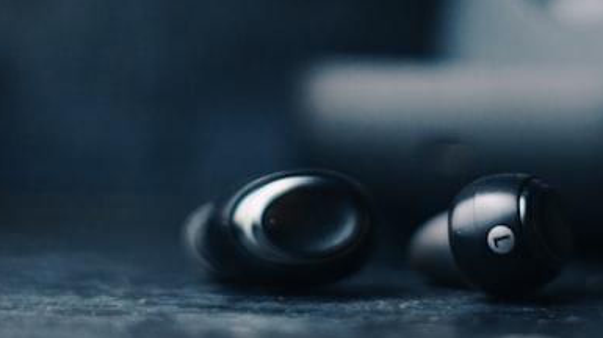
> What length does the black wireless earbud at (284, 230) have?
It's 2.1 centimetres long.
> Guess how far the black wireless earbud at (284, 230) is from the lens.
Estimated at 24.3 centimetres.
